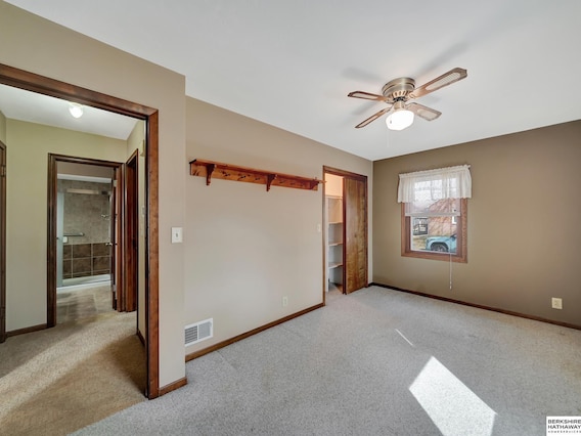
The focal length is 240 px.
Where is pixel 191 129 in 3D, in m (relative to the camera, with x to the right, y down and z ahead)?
(-0.92, -0.83, 2.32)

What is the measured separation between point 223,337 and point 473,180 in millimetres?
3902

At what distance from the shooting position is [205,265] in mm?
2373

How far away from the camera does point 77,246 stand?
561 centimetres

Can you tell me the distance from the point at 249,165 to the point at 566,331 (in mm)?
4061

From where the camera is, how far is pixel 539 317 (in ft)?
9.90

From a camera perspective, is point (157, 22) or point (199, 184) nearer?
point (157, 22)

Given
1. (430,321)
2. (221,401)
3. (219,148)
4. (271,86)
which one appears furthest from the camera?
(430,321)

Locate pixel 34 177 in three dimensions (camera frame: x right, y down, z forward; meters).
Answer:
(-2.95, -0.47, 2.88)

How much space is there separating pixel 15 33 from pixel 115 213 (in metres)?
2.92

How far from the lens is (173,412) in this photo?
1.65 metres

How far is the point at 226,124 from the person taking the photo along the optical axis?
101 inches

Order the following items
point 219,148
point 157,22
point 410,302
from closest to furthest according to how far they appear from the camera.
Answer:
point 157,22 → point 219,148 → point 410,302

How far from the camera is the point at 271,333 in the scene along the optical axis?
278cm

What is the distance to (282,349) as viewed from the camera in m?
2.44

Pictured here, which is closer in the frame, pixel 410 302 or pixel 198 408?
pixel 198 408

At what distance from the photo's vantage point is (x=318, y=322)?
304 cm

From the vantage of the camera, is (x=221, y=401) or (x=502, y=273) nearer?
(x=221, y=401)

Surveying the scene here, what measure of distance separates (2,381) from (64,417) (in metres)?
0.88

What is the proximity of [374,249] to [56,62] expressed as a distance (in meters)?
4.63

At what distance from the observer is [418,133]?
126 inches

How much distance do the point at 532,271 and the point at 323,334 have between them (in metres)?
2.80

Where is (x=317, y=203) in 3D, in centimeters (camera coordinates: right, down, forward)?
(40, -21, 353)
